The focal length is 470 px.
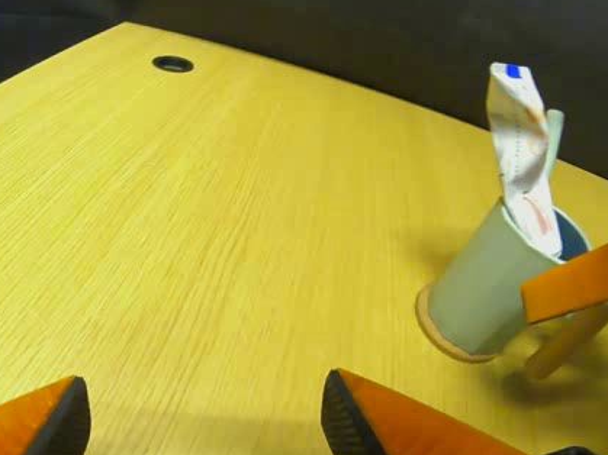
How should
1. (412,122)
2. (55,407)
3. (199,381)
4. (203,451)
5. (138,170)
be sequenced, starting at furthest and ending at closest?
(412,122)
(138,170)
(199,381)
(203,451)
(55,407)

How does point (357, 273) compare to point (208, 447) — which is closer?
point (208, 447)

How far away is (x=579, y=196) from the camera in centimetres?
61.1

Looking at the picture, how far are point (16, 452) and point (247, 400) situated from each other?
0.163 meters

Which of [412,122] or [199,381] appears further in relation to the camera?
[412,122]

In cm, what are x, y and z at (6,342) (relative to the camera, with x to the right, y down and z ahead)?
(-15.6, 7.6, 20.6)

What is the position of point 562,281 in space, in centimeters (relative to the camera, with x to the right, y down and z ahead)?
(13.6, 3.4, 21.5)

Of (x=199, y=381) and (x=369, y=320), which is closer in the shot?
(x=199, y=381)

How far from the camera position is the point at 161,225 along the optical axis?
0.319 m

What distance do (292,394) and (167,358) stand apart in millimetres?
74

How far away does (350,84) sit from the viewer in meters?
0.647

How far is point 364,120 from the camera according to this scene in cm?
56.0

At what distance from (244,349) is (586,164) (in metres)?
0.714

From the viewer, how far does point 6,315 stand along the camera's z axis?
0.219 m

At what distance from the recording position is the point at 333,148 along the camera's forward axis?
48.0 cm

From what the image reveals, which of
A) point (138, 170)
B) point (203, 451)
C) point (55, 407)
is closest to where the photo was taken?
point (55, 407)

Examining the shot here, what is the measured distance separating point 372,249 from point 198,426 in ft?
0.703

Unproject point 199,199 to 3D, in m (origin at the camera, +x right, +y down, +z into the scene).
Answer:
(-0.081, -0.025, 0.355)

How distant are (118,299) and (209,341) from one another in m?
0.062

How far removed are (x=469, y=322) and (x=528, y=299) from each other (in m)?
0.069

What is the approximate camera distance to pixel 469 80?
2.038 feet

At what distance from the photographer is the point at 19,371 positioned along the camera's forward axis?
198 mm

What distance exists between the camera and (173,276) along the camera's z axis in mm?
289
